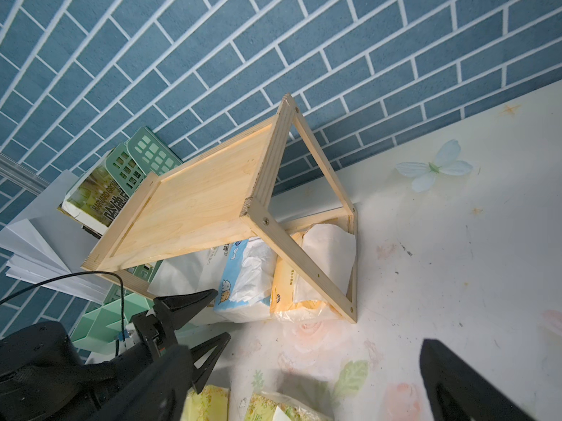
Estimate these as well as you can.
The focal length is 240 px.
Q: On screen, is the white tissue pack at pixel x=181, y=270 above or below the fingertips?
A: above
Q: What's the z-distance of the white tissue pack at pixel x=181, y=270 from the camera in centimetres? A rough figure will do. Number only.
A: 42
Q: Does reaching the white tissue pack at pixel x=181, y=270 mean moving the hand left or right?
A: left
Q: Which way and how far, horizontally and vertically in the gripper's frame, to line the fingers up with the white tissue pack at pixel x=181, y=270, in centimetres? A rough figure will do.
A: 21 left / 18 down
